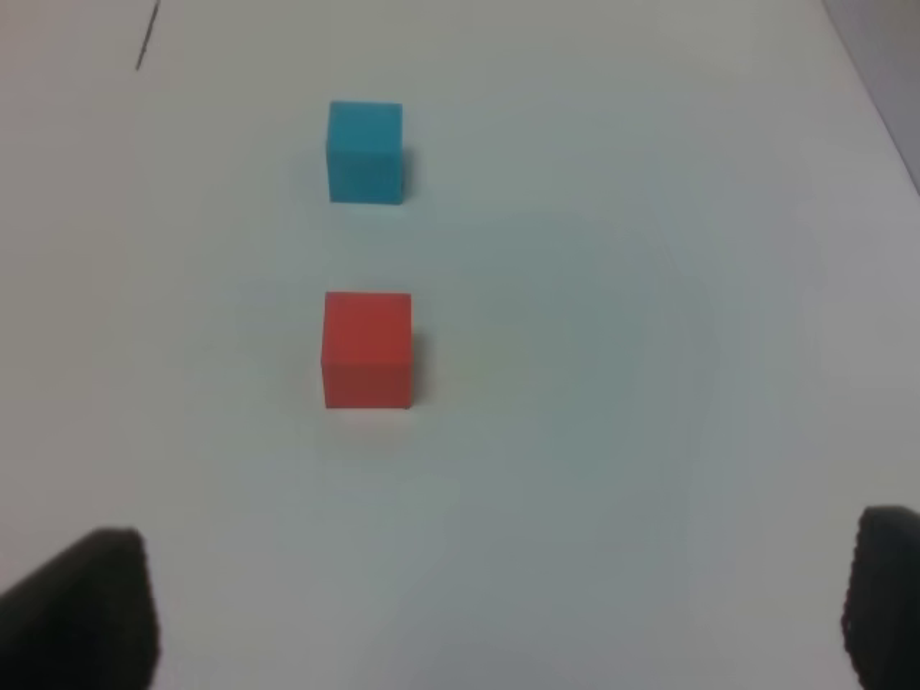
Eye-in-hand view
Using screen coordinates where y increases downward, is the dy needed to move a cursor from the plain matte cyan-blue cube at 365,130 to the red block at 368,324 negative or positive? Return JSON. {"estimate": "positive"}
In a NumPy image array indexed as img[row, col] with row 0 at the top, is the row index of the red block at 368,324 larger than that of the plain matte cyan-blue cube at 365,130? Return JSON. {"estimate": "yes"}
